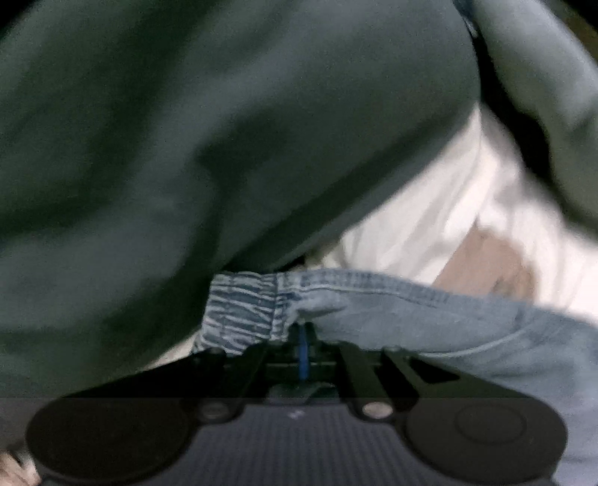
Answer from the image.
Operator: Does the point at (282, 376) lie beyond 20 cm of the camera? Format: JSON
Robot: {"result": false}
